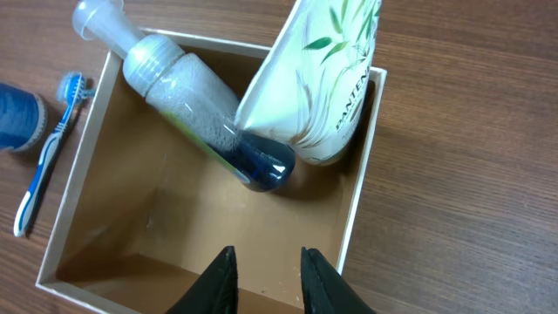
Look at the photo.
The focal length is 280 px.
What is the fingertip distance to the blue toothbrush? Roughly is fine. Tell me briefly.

Around 32 cm, I'd say.

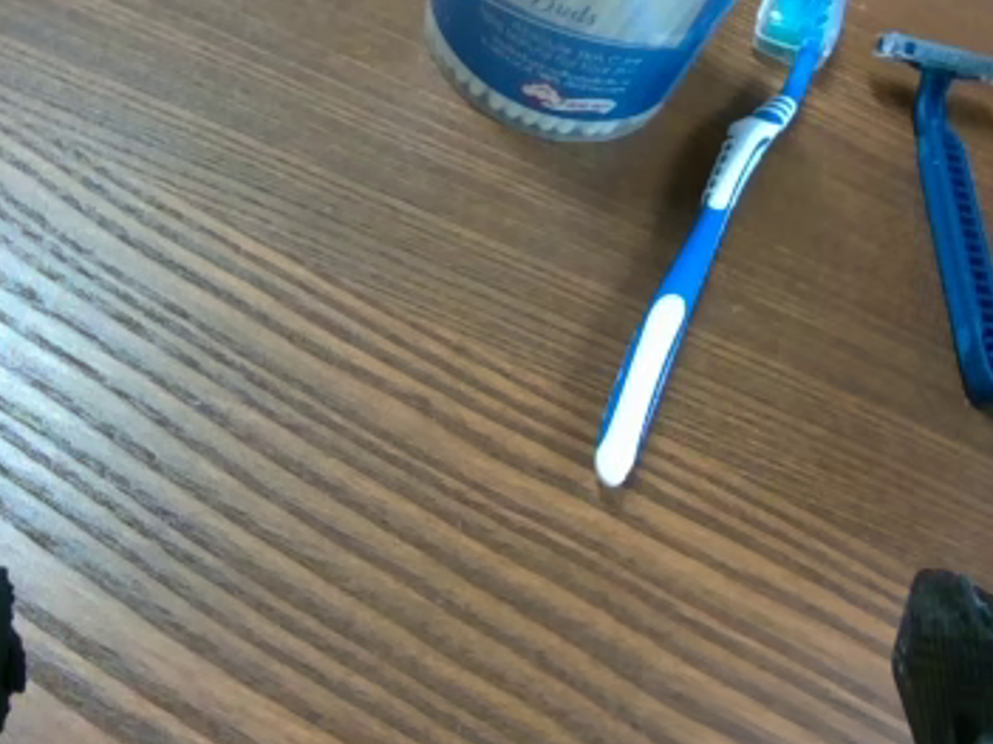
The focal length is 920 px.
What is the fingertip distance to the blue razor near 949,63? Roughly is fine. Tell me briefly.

Around 25 cm, I'd say.

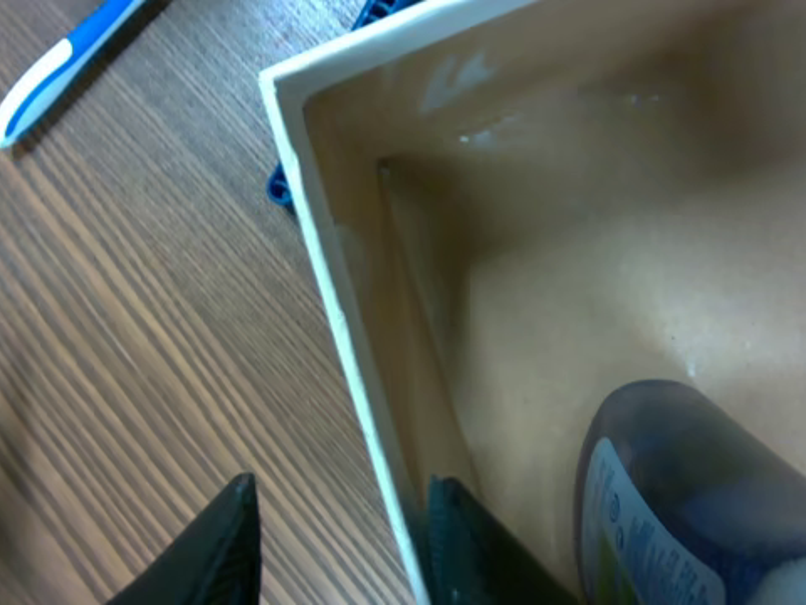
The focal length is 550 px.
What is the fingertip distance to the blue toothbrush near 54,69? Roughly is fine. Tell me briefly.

Around 18 cm, I'd say.

